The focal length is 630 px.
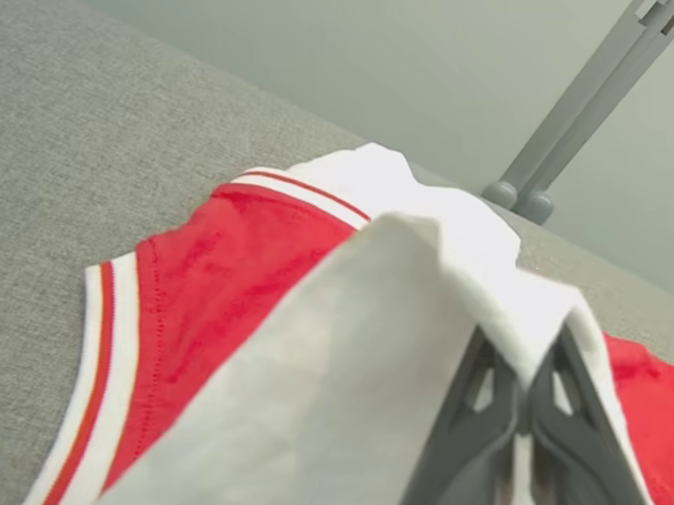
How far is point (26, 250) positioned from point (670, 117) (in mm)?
631

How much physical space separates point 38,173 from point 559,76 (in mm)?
516

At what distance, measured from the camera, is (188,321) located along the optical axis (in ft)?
0.705

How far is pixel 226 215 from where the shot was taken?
25.3cm

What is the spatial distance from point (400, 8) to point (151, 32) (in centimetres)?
23.1

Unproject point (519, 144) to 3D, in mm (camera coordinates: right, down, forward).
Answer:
(198, -119, 670)

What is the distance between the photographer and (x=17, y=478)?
0.173 metres

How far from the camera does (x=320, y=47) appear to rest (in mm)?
636

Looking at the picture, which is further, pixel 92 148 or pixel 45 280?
pixel 92 148

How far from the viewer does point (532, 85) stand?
62.9 cm

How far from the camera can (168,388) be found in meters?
0.198

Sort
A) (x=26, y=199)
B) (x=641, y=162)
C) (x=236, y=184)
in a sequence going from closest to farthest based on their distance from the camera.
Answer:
(x=26, y=199), (x=236, y=184), (x=641, y=162)

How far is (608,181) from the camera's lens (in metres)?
0.693

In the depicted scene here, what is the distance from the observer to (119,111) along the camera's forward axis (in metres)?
0.293

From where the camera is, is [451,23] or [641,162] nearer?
[451,23]

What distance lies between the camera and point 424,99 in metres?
0.653

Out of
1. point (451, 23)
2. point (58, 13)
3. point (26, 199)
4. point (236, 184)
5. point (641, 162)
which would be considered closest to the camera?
point (26, 199)

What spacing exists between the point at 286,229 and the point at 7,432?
0.369 ft

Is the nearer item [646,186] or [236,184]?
[236,184]

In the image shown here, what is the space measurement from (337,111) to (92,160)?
0.434 metres

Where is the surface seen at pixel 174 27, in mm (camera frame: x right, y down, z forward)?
(-143, -206, 643)

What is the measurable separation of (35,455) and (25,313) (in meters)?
0.046

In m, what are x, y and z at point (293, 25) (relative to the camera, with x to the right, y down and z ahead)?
(-0.036, -0.211, 0.626)
